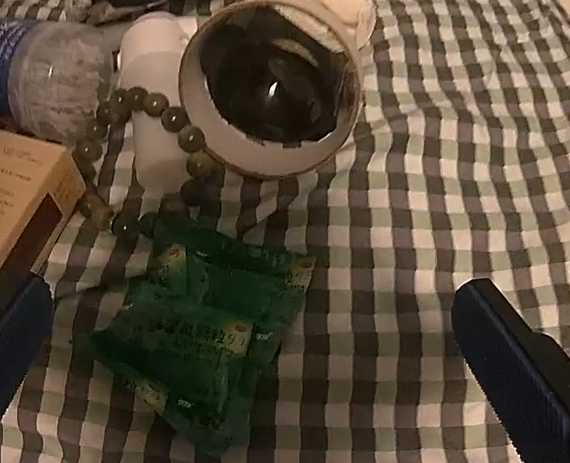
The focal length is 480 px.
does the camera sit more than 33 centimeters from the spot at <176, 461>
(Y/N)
N

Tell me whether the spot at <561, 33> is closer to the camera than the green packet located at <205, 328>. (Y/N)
N

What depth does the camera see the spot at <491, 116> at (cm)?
approximately 24.3 centimeters

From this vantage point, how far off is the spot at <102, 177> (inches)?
approximately 9.0 inches

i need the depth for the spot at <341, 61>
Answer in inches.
approximately 8.6 inches

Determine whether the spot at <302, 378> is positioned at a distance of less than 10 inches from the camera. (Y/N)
Y

